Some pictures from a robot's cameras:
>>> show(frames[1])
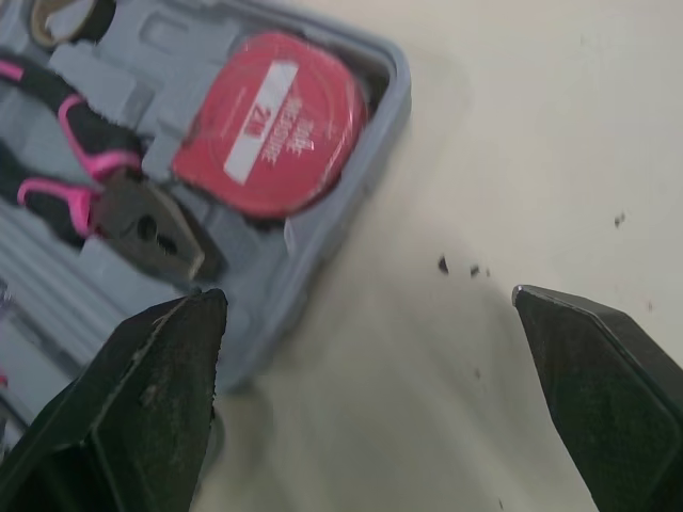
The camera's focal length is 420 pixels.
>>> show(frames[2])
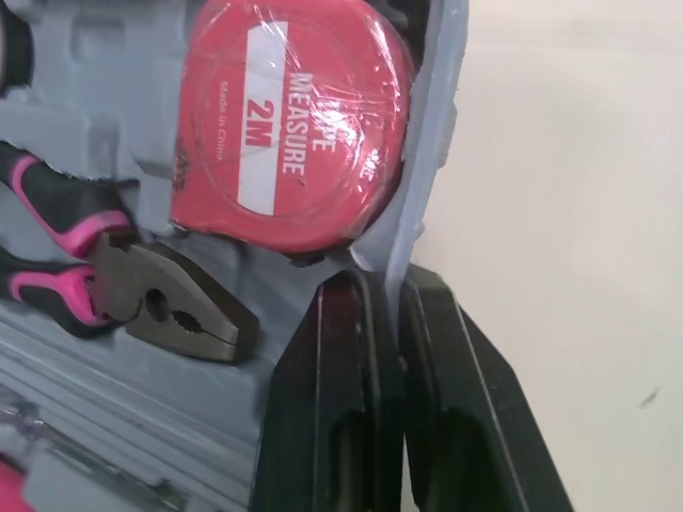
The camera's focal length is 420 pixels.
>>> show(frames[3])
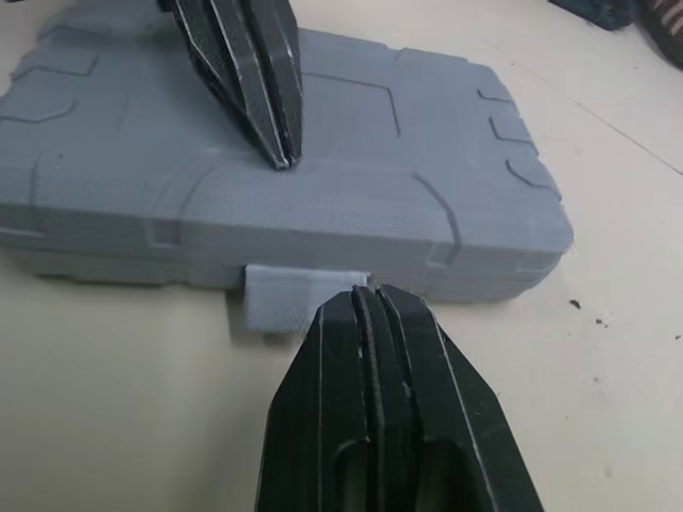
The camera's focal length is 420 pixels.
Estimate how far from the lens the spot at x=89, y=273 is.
12.9 cm
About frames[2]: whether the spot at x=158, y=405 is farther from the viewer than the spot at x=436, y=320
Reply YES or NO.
YES
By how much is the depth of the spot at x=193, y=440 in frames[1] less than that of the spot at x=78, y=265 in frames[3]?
5.1 cm
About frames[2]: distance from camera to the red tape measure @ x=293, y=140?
8.6 cm
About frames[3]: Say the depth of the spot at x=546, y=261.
15.0 cm
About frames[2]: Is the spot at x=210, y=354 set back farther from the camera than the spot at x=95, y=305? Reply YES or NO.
NO
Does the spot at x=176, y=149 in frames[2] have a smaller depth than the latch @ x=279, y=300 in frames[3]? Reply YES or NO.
YES
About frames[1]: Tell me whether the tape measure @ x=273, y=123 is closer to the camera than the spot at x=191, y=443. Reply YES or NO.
NO
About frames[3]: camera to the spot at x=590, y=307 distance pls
19.4 cm
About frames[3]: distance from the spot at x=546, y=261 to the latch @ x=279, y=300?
9.5 cm
